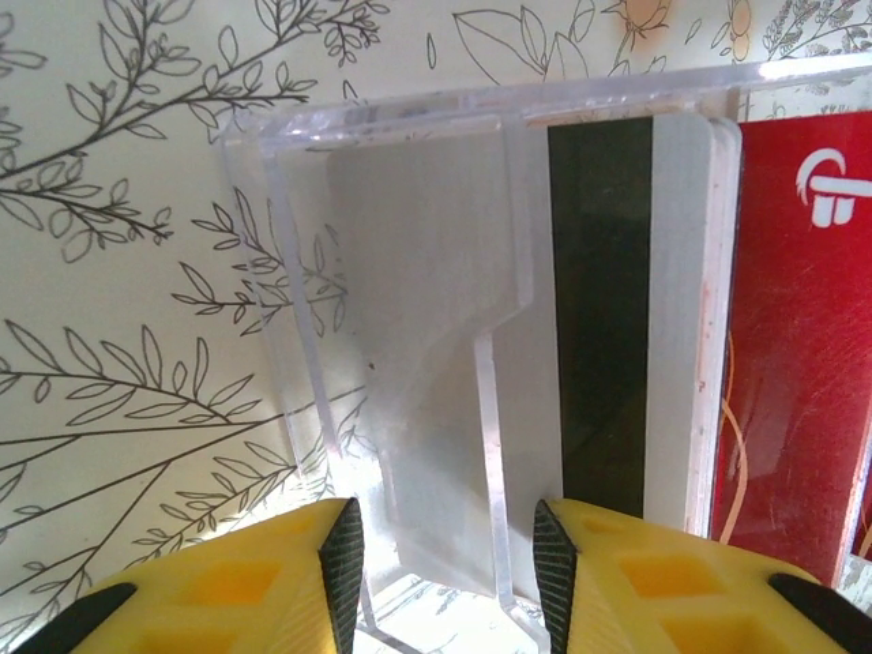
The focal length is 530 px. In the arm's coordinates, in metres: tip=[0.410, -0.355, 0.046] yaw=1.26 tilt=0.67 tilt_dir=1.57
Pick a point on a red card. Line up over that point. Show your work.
Red card: pixel (797, 387)
Spot straight below the gripper: (396, 479)
Error right in the picture ≈ 0.048 m
Error up in the picture ≈ 0.024 m
Picture right, in the arm's axes = (cos(yaw), sin(yaw)) = (cos(1.26), sin(1.26)) = (0.306, 0.952)
Picture up, in the arm's axes = (-sin(yaw), cos(yaw)) = (-0.952, 0.306)
Move = error right × picture right + error up × picture up = 0.048 × (0.306, 0.952) + 0.024 × (-0.952, 0.306) = (-0.008, 0.053) m
Target = tip + move = (0.410, -0.355) + (-0.008, 0.053) = (0.402, -0.302) m
Distance to move = √((-0.008)² + 0.053²) = 0.054 m
Already lined up (within 0.02 m)? 0.054 ≥ 0.02, so no
